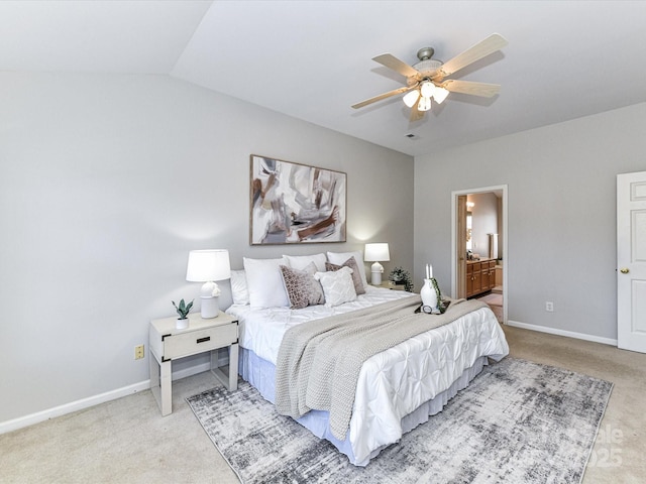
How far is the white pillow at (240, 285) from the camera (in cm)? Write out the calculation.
Edge pixels: (236, 270), (241, 305)
True span ≈ 35.2 cm
Apparent span = √((241 - 236)² + (305 - 270)²) = 35 px
Focal length ≈ 300 px
Depth = focal length × true span / apparent span = 300 × 35.2 / 35 = 301.7 cm
